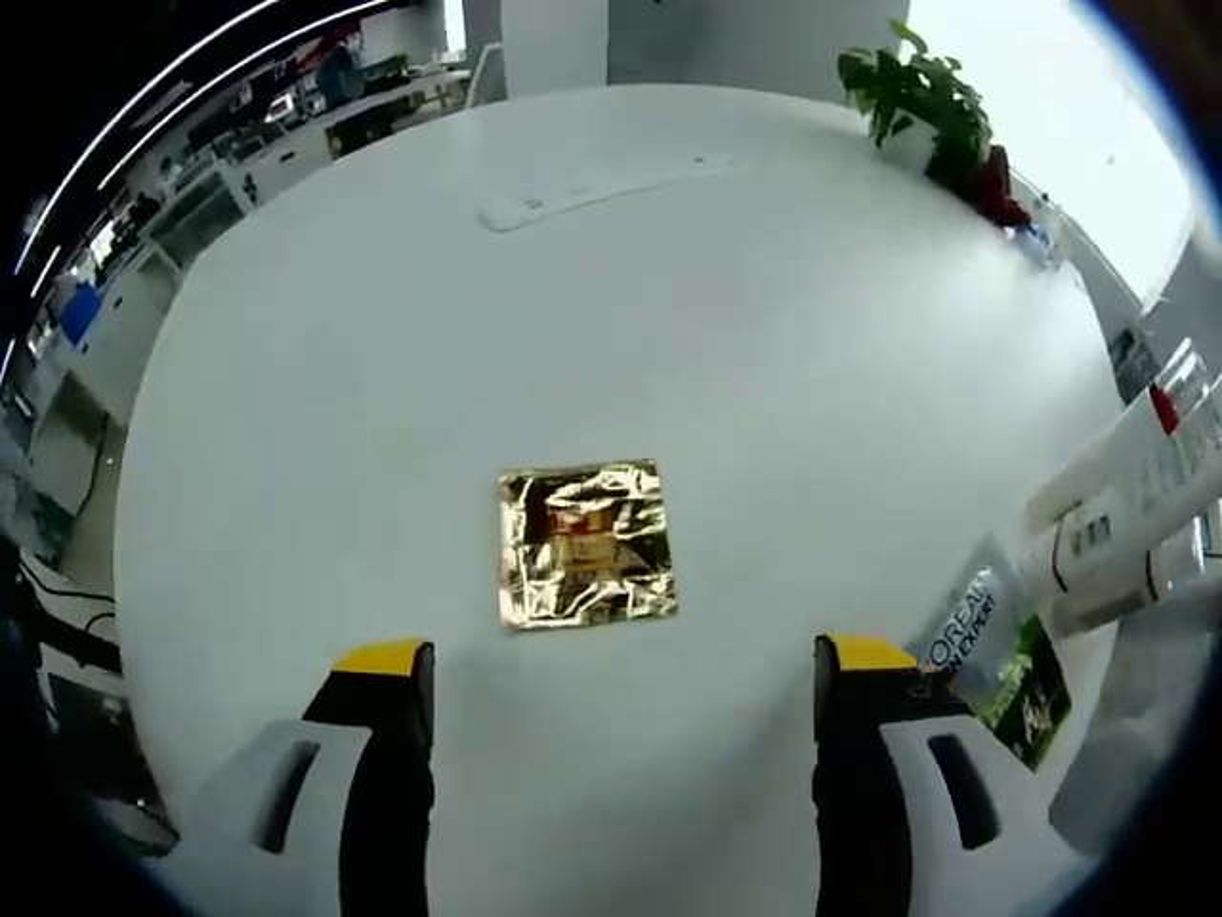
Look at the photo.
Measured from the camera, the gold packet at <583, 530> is 6in away.
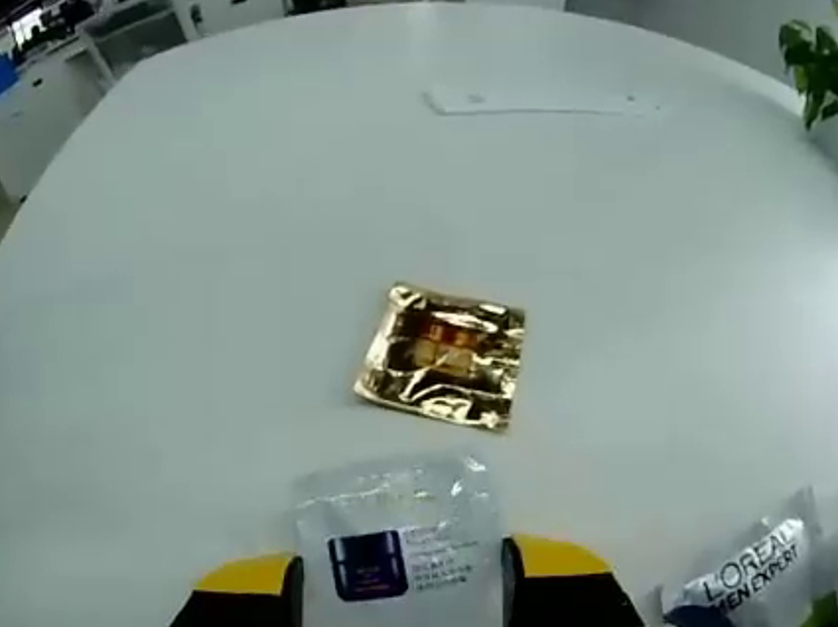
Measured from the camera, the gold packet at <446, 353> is 7in away.
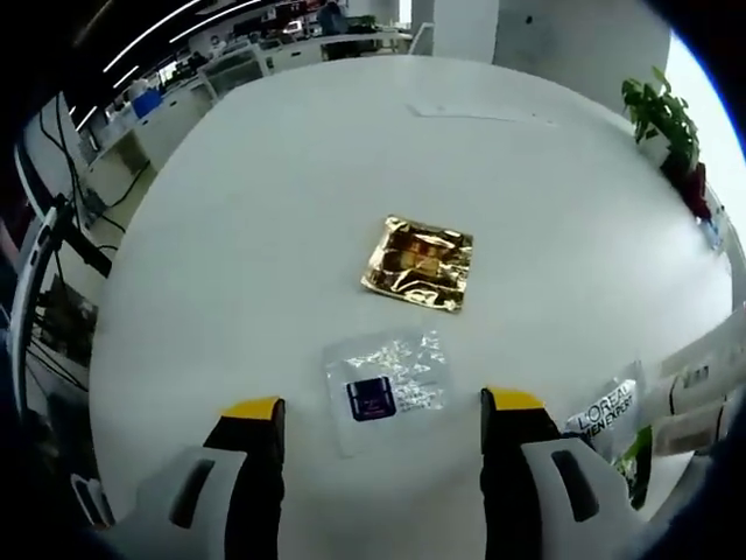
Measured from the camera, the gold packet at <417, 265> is 6in away.
